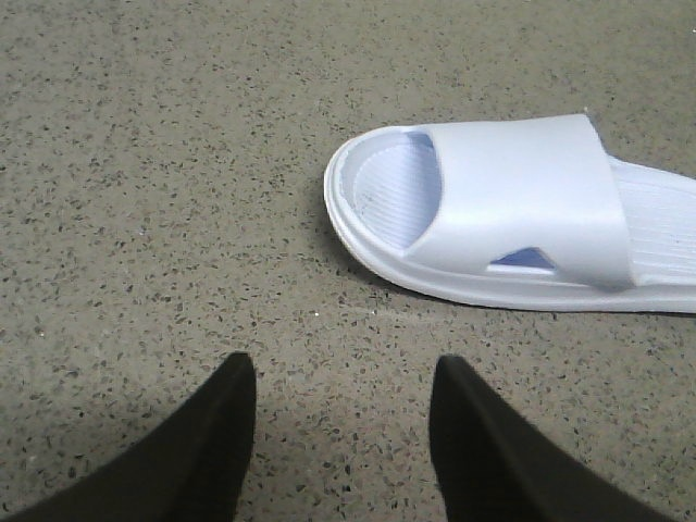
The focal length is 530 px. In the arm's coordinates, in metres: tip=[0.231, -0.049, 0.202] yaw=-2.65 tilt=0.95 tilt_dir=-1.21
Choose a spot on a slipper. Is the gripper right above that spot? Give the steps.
Slipper: pixel (506, 214)
Going straight down, the gripper lands at: (288, 472)
Gap right in the picture ≈ 0.079 m
Gap up in the picture ≈ 0.097 m
Picture right, in the arm's axes = (cos(yaw), sin(yaw)) = (cos(-2.65), sin(-2.65)) = (-0.882, -0.472)
Picture up, in the arm's axes = (-sin(yaw), cos(yaw)) = (0.472, -0.882)
Move = gap right × picture right + gap up × picture up = 0.079 × (-0.882, -0.472) + 0.097 × (0.472, -0.882) = (-0.024, -0.123) m
Target = tip + move = (0.231, -0.049) + (-0.024, -0.123) = (0.207, -0.172) m
Distance to move = √((-0.024)² + (-0.123)²) = 0.125 m
Lined up (within 0.02 m)? 0.125 ≥ 0.02, so no
